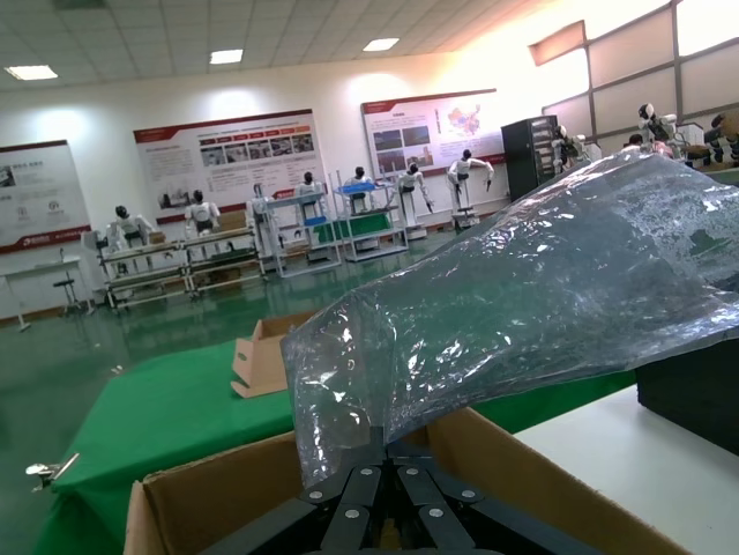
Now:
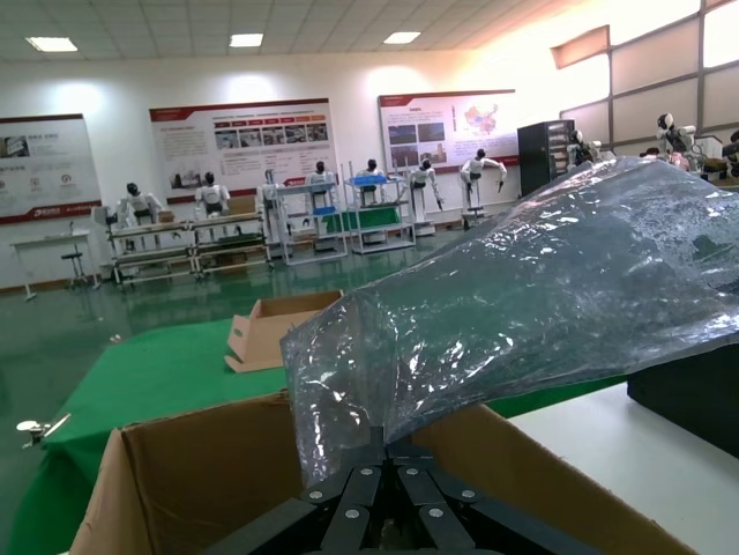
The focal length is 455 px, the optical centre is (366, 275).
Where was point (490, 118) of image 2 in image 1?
[473, 118]
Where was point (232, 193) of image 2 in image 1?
[222, 209]
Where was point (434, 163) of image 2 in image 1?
[421, 166]
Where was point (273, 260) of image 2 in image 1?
[267, 274]
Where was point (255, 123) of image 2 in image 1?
[240, 138]
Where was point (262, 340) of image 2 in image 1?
[266, 362]
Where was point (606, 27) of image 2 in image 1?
[581, 22]
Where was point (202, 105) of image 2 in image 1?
[186, 124]
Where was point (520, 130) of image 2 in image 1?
[503, 128]
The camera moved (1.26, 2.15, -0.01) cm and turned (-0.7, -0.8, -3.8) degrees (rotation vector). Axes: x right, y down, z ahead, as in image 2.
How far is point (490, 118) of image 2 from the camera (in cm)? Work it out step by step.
Match in image 1: (473, 118)
Lens distortion: small
With the camera's turn undone = (473, 118) rotated by (0.7, 0.8, 3.8) degrees = (491, 119)
Shift in x = 491 - 490 = 1 px, too small to triangulate
Estimated depth: about 905.1 cm
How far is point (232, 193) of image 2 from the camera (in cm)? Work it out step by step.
Match in image 1: (222, 209)
Lens distortion: small
With the camera's turn undone = (222, 209) rotated by (0.7, 0.8, 3.8) degrees = (234, 194)
Shift in x = 234 - 232 = 2 px, too small to triangulate
Estimated depth: about 795.2 cm
